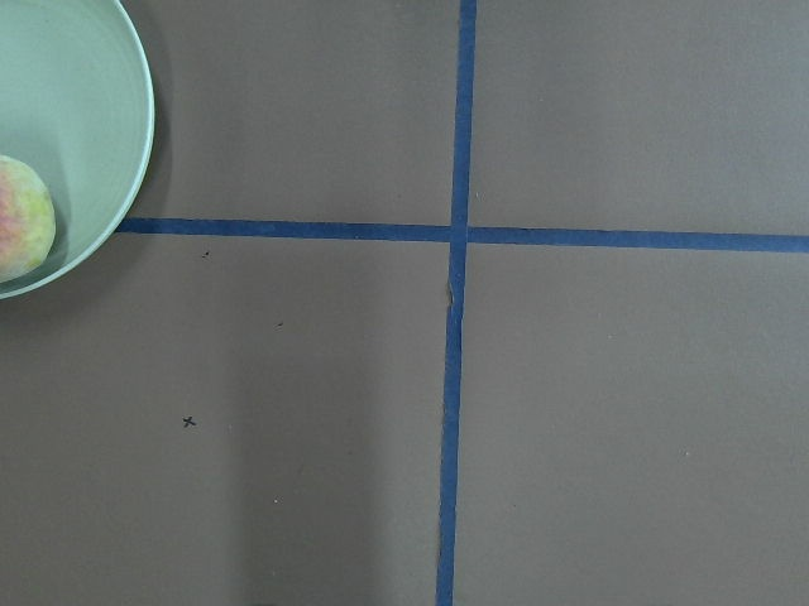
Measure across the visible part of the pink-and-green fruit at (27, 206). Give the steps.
True size ≈ 6.3 cm
Opposite edges: (27, 166), (27, 272)
Apparent size = 272 − 166 = 106 px
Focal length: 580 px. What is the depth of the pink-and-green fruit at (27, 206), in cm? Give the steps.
Distance = focal length × true size / apparent size = 580 × 6.3 / 106 = 34.5 cm
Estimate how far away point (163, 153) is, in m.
0.37
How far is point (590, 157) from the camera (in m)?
0.36
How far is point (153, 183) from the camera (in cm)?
37.3
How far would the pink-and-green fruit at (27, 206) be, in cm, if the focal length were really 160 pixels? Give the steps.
Distance = focal length × true size / apparent size = 160 × 6.3 / 106 = 9.5 cm
